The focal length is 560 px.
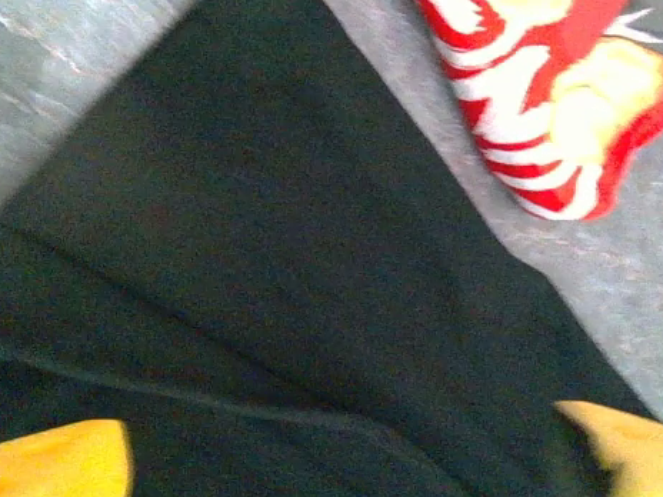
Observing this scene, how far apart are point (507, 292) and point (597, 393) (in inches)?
5.19

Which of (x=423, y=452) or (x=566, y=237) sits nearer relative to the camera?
(x=423, y=452)

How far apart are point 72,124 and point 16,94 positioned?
0.73 inches

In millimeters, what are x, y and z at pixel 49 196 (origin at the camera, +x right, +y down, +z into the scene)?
(-95, -18, 187)

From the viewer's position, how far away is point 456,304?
0.286 m

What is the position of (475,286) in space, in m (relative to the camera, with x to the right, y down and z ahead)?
(0.074, 0.019, 0.292)

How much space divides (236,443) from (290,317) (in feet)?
0.195

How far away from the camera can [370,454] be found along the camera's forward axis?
0.948 ft

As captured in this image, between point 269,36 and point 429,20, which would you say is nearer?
point 269,36

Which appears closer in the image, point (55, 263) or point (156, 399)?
point (55, 263)

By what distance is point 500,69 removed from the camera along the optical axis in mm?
229

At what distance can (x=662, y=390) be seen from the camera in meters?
0.451

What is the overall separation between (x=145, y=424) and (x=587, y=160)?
8.92 inches

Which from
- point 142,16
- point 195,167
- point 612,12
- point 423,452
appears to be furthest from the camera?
point 423,452

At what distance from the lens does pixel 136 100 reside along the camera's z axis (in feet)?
0.628

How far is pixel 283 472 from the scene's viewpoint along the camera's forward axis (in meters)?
0.264

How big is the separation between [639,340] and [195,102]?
366 mm

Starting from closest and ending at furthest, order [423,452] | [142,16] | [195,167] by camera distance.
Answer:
[142,16] < [195,167] < [423,452]

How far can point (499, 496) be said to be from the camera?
0.358 metres

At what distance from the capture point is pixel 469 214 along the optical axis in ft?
0.900

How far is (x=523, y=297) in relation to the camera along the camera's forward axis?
1.024 feet

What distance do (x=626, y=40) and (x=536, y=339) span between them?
0.167 m

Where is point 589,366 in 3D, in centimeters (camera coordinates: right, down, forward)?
(16.7, 7.6, 36.6)
